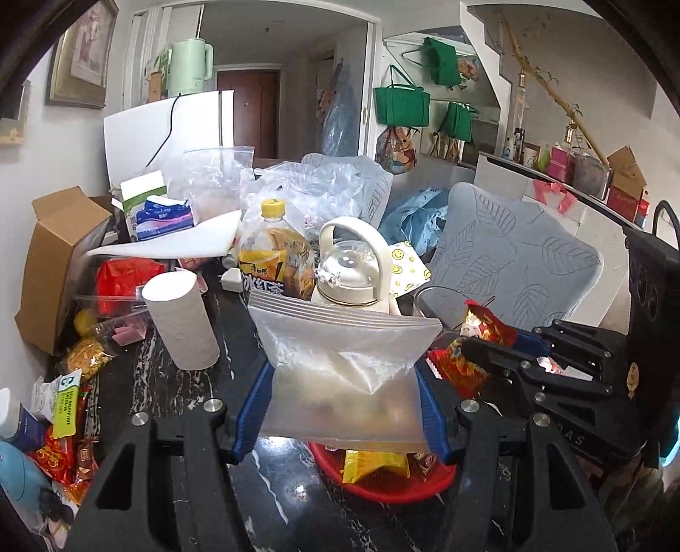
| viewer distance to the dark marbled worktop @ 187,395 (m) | 0.284 |
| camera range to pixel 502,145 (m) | 1.356 |
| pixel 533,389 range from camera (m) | 0.101 |
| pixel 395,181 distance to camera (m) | 1.976 |
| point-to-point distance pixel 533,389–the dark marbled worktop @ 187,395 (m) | 0.365 |
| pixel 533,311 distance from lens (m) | 0.467 |
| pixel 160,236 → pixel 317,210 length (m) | 0.386 |
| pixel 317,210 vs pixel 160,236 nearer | pixel 160,236 |
